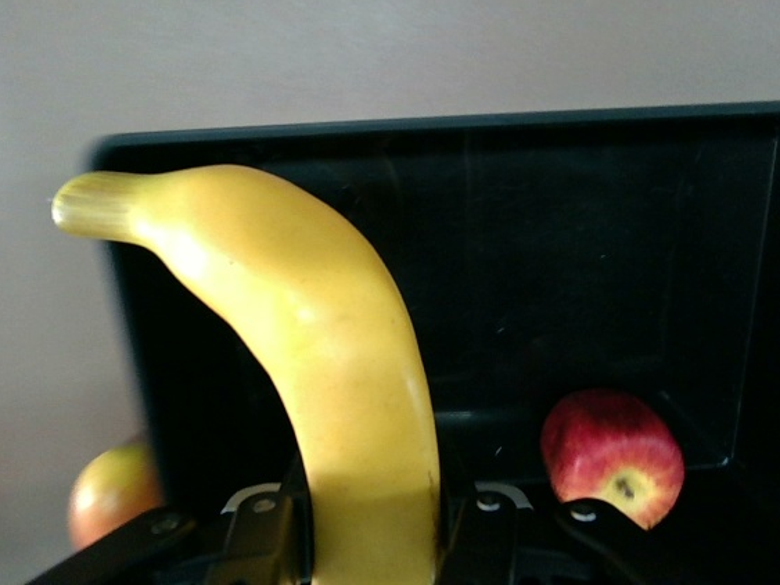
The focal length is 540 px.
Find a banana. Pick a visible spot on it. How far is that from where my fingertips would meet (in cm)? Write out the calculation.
Where the fingertips would meet: pixel (383, 461), depth: about 16.4 cm
Banana: pixel (323, 363), depth: about 11.1 cm
Ahead = object depth - fingertip depth = 11.1 - 16.4 = -5.3 cm
Right of the fingertips: about -0.9 cm
Down from the fingertips: about -4.1 cm
Total distance = sqrt(ahead^2 + right^2 + down^2) = sqrt((-5.3)^2 + (-0.9)^2 + (-4.1)^2) = 6.8 cm
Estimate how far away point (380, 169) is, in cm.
28.2
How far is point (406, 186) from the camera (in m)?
0.285
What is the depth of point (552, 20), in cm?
26.6
